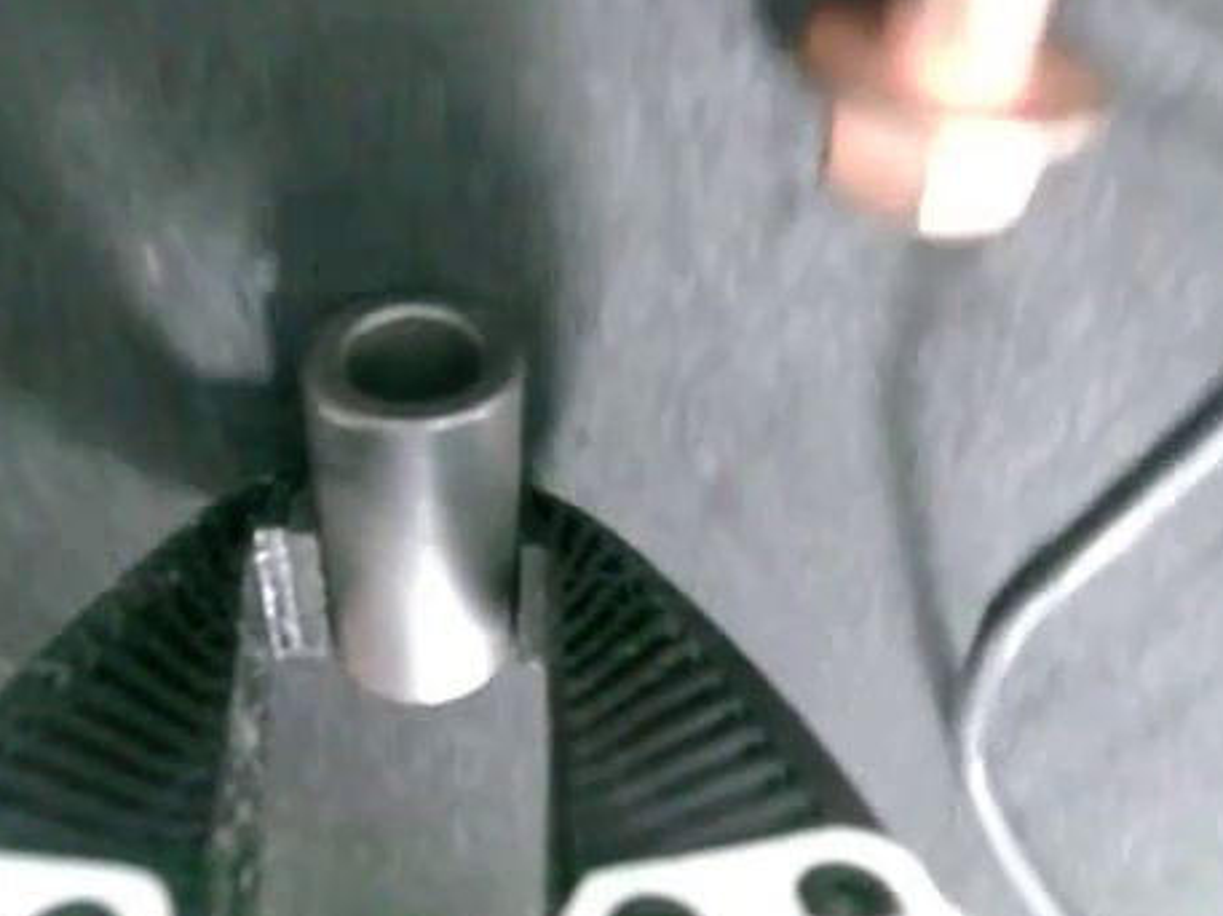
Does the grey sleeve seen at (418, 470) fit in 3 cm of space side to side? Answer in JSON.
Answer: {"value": true}
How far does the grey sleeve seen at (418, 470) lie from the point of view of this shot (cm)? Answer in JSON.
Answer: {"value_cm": 10.4}
